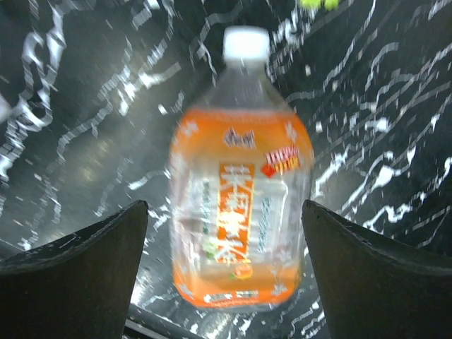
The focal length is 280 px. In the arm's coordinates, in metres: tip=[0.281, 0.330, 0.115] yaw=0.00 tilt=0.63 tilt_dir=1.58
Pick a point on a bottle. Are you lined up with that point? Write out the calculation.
Bottle: at (242, 155)
Going straight down, the gripper lands at: (226, 193)
Offset right in the image ≈ 0.010 m
Offset up in the image ≈ 0.024 m
Image right, in the arm's axes = (cos(yaw), sin(yaw)) = (cos(0.00), sin(0.00)) = (1.000, 0.000)
Image up, in the arm's axes = (-sin(yaw), cos(yaw)) = (0.000, 1.000)
Move = offset right × image right + offset up × image up = 0.010 × (1.000, 0.000) + 0.024 × (0.000, 1.000) = (0.010, 0.024) m
New position = tip + move = (0.281, 0.330) + (0.010, 0.024) = (0.291, 0.354) m
Length of the move = √(0.010² + 0.024²) = 0.026 m
Lined up (within 0.02 m)? 0.026 ≥ 0.02, so no
